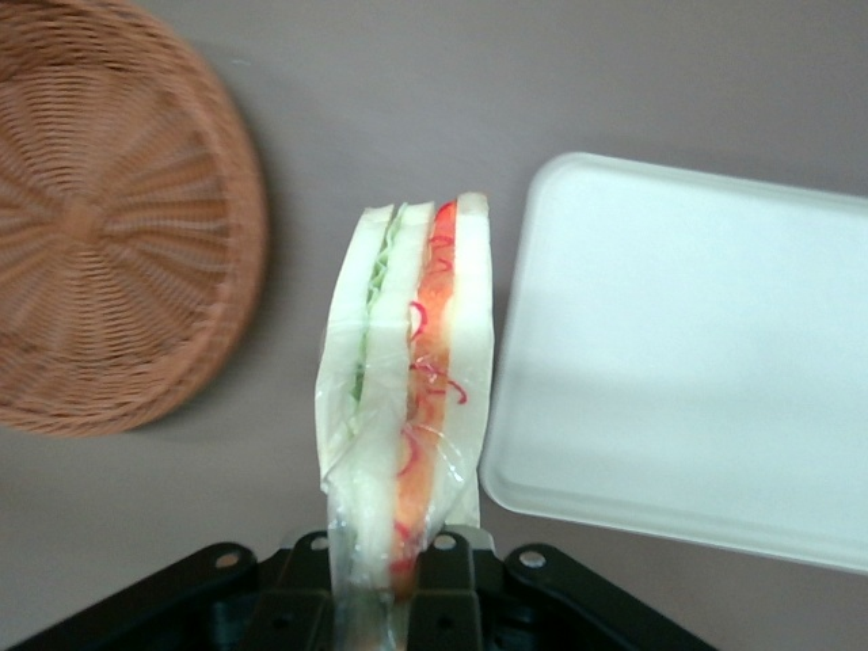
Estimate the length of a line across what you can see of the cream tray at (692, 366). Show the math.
Physical size: about 26.7 cm
Edge pixels: (670, 538), (733, 178)
Apparent size = sqrt((733 - 670)^2 + (538 - 178)^2) = 365 px
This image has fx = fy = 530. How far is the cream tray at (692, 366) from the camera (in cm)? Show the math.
Distance = focal length * physical size / apparent size = 530 * 26.7 / 365 = 38.8 cm
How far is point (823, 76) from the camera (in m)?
0.352
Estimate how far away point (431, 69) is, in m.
0.364
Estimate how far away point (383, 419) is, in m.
0.127
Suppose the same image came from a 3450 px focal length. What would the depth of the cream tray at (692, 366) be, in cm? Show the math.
Distance = focal length * physical size / apparent size = 3450 * 26.7 / 365 = 252.4 cm
